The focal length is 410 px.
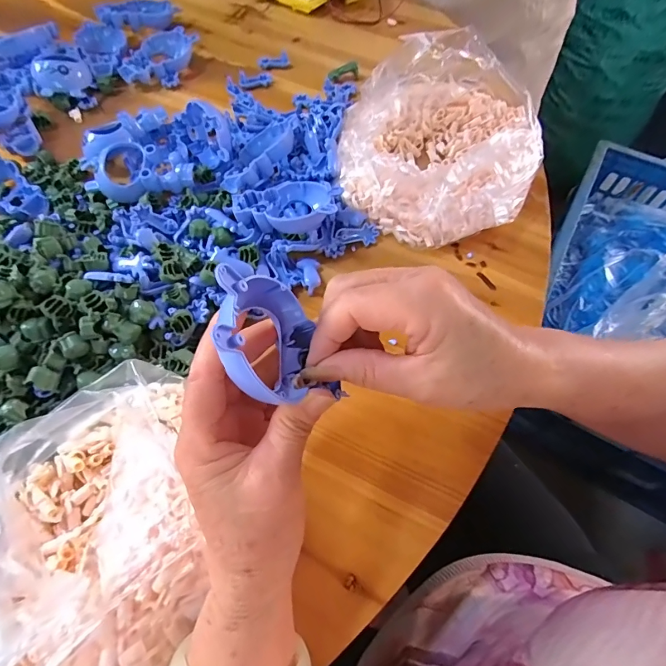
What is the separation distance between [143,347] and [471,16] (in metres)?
0.695

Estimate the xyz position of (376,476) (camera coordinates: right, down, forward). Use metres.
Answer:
(0.031, 0.101, 0.290)

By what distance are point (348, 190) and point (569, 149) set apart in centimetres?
129.0

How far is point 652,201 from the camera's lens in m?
1.031

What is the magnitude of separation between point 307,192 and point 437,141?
0.172 meters

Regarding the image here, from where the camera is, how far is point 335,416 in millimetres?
310

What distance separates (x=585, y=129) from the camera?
127.4cm

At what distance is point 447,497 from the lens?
28.3 cm

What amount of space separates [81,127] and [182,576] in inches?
19.28

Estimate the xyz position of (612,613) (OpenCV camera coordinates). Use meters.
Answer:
(0.153, 0.154, 0.225)

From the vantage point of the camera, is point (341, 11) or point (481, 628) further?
point (341, 11)

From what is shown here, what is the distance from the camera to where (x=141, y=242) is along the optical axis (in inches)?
13.61

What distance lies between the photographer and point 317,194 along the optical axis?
14.93 inches

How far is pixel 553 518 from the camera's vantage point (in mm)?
493

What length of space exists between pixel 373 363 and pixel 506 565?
300 millimetres

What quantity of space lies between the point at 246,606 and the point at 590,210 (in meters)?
1.189

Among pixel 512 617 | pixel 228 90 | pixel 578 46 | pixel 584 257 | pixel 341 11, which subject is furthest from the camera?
pixel 578 46

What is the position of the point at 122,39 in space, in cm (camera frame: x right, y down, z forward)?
(-26.9, -37.6, 52.7)

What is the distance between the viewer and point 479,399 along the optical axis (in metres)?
0.194

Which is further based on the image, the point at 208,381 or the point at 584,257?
the point at 584,257

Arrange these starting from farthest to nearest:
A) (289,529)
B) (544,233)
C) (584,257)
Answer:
1. (584,257)
2. (544,233)
3. (289,529)

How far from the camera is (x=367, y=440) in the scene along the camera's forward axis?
0.990 ft

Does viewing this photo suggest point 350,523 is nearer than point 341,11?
Yes
